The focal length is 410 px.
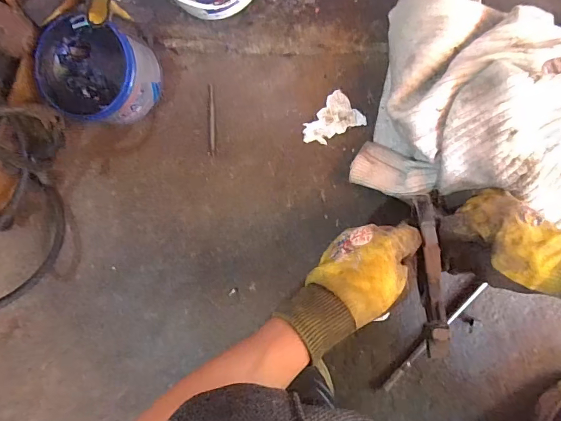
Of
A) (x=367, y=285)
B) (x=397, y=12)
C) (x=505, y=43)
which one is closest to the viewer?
(x=367, y=285)

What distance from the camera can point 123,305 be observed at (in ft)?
1.948

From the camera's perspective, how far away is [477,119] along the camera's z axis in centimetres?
42.4

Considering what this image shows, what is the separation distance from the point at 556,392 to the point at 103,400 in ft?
1.979

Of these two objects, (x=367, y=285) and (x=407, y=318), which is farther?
(x=407, y=318)

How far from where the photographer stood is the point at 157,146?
1.917ft

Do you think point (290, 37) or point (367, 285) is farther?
point (290, 37)

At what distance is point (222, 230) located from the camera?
575 mm

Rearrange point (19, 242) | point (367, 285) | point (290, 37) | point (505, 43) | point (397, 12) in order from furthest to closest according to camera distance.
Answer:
1. point (19, 242)
2. point (290, 37)
3. point (397, 12)
4. point (505, 43)
5. point (367, 285)

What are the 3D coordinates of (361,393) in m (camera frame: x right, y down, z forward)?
(0.108, 0.245, 0.551)

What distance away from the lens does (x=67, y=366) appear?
601 millimetres

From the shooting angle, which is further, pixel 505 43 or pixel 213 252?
pixel 213 252

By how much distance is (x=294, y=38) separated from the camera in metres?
0.549

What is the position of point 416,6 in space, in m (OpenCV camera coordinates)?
(0.155, -0.232, 0.469)

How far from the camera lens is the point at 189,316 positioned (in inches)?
22.93

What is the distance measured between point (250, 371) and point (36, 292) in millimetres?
415

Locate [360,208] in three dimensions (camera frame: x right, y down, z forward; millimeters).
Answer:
(106, -3, 546)

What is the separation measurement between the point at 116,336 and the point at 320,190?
0.358 m

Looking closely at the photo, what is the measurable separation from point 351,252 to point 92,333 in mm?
422

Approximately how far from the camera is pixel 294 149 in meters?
0.558

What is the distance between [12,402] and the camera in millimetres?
628

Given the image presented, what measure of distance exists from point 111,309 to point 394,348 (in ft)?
1.310

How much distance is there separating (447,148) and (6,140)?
1.727ft
